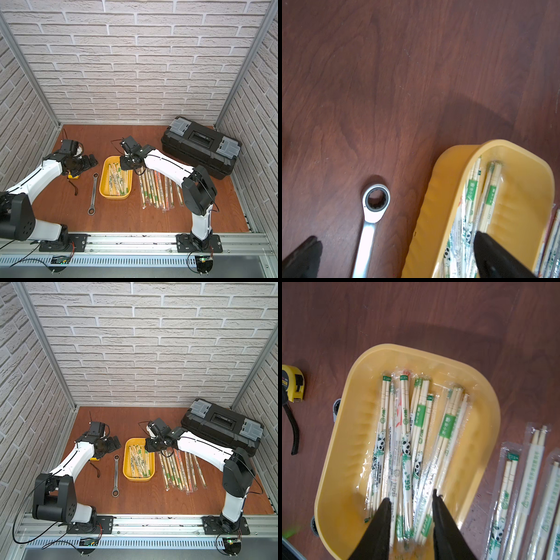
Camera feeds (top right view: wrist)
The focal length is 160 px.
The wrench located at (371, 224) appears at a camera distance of 182 mm.
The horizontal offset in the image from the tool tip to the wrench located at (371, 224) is 32 mm left.
